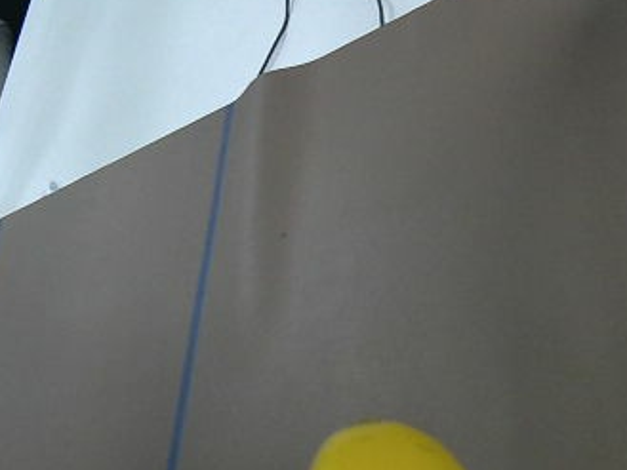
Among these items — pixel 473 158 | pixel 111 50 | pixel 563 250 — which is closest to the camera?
pixel 563 250

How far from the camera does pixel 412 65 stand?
60.8cm

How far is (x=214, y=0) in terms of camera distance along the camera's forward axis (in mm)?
1094

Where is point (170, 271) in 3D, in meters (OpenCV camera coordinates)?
(-0.117, 0.030, 0.719)

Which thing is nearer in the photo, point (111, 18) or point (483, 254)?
point (483, 254)

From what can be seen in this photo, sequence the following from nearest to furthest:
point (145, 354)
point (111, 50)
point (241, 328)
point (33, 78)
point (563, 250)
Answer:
point (563, 250), point (241, 328), point (145, 354), point (111, 50), point (33, 78)

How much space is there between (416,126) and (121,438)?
0.33 m

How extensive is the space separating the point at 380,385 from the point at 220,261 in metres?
0.21

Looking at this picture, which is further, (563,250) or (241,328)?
(241,328)

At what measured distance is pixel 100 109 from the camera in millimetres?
1203

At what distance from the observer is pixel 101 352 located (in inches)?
29.36

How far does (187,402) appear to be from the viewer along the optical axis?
634mm

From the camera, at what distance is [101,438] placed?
0.69 meters

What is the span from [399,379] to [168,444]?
8.28 inches

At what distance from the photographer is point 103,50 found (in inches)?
50.31

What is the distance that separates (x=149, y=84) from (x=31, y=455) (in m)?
0.53

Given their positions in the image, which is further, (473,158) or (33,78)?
(33,78)

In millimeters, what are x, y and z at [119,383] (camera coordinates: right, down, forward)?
(-157, 120, 708)

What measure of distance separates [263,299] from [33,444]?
29.1 cm

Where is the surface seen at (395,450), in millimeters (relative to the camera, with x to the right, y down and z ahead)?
(15, 40, 162)

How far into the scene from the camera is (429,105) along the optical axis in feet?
1.90

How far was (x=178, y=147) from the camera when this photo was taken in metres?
0.79

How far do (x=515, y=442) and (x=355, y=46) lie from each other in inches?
13.51
